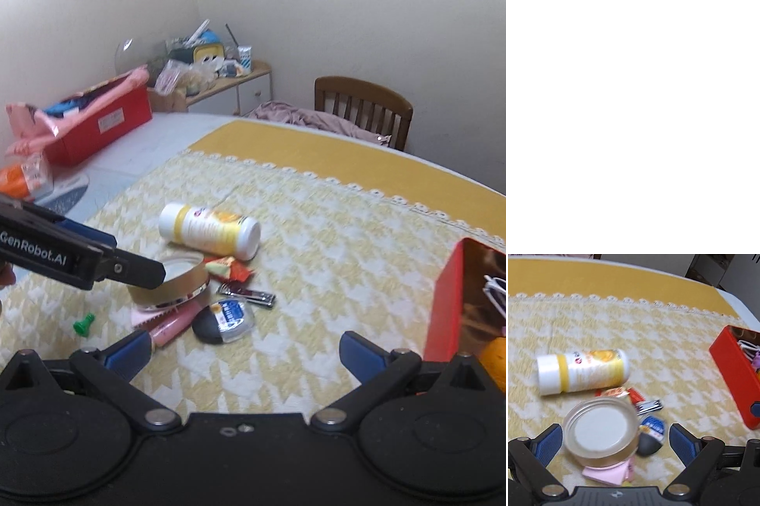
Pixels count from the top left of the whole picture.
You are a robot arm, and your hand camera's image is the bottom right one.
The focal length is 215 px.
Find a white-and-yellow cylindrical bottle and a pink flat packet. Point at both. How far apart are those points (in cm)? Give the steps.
White-and-yellow cylindrical bottle: at (582, 371), depth ~ 23.1 cm
Pink flat packet: at (608, 473), depth ~ 18.5 cm
Difference in the image plane ~ 10.0 cm
Depth difference = 23.1 - 18.5 = 4.6 cm
Total distance = sqrt(difference in the image plane**2 + depth difference**2) = sqrt(10.0**2 + 4.6**2) = 11.0 cm
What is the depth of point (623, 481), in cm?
18.8
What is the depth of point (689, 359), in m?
0.355
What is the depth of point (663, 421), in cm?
24.4
